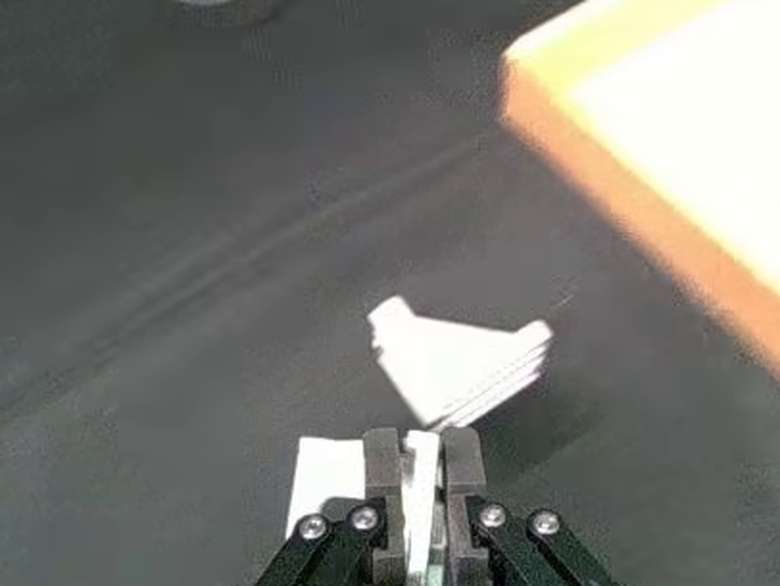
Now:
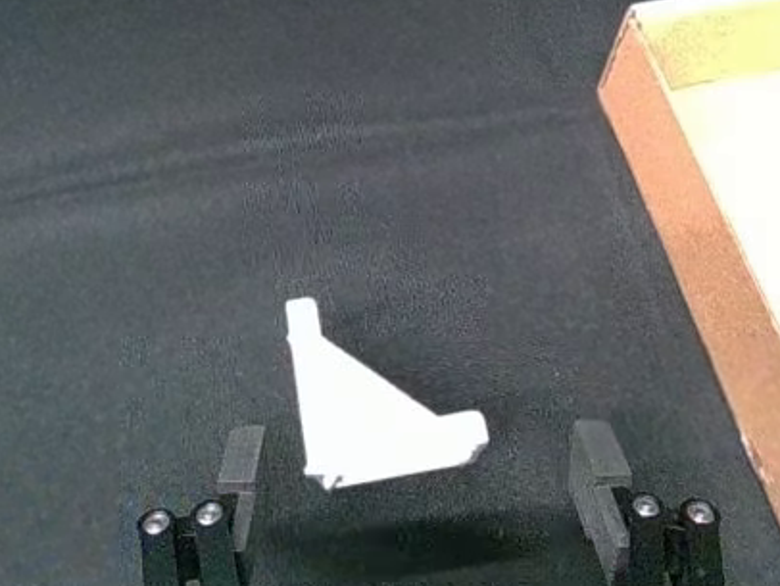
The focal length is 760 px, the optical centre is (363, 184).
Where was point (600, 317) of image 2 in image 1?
[573, 256]
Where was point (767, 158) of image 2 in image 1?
[631, 118]
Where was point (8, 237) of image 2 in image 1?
[130, 366]
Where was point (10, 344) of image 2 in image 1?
[169, 439]
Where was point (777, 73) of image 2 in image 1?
[612, 63]
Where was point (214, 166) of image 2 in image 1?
[262, 260]
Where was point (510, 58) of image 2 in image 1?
[435, 114]
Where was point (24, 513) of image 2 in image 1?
[238, 548]
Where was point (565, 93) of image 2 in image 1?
[483, 123]
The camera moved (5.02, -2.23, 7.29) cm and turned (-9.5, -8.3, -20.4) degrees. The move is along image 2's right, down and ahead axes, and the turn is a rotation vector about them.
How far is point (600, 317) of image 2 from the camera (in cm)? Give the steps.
In image 1: (573, 256)
Lens distortion: small
With the camera's turn undone = (573, 256) rotated by (9.5, 8.3, 20.4) degrees = (674, 224)
Parallax in y = 224 - 317 = -93 px
Pixels from centre = 224 - 184 = 40 px
Depth = (focal length * move down - pixels from centre * move ahead) / parallax = (760 * (-2.23) - 40 * 7.29) / (-93) = (-1694.8 - 291.6) / (-93) = -1986.4 / (-93) = 21.4 cm
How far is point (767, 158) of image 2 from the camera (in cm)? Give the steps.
In image 1: (631, 118)
Lens distortion: small
With the camera's turn undone = (631, 118) rotated by (9.5, 8.3, 20.4) degrees = (797, 110)
Parallax in y = 110 - 158 = -48 px
Pixels from centre = 110 - 184 = -74 px
Depth = (focal length * move down - pixels from centre * move ahead) / parallax = (760 * (-2.23) - (-74) * 7.29) / (-48) = (-1694.8 - (-539.46)) / (-48) = -1155.34 / (-48) = 24.1 cm
